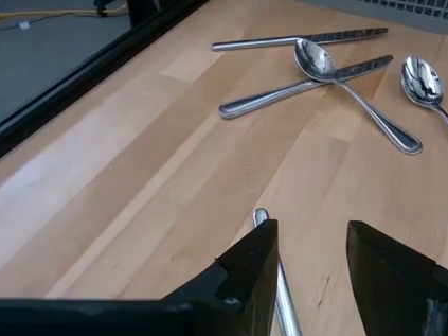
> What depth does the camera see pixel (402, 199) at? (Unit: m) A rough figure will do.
0.25
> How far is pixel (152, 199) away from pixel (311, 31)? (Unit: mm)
304
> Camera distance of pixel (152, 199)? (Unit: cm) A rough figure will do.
29
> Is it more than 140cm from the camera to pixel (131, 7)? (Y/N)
Y
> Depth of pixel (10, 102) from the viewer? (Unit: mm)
1946
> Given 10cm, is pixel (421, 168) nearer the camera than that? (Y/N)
N
